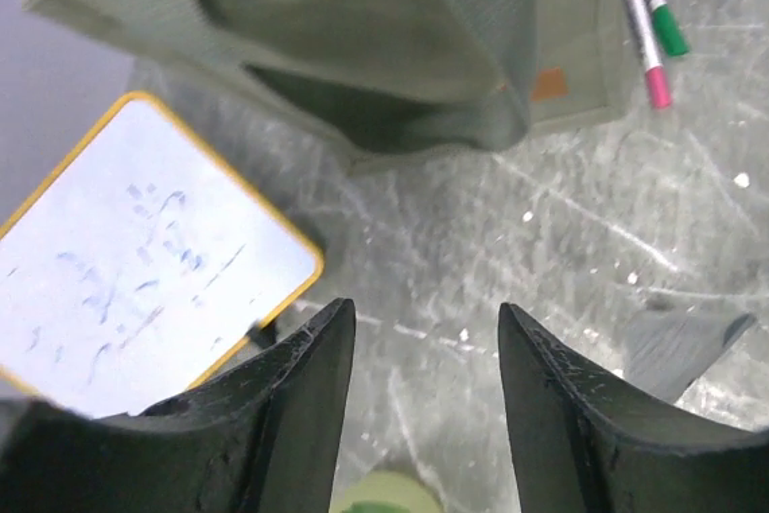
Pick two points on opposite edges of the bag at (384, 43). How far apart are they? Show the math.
Physical span ≈ 31.0 cm
Edge pixels: (108, 43), (621, 43)
Span in pixels = 621 − 108 = 513 px
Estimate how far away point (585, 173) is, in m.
0.424
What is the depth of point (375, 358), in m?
0.469
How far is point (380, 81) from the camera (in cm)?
27.4
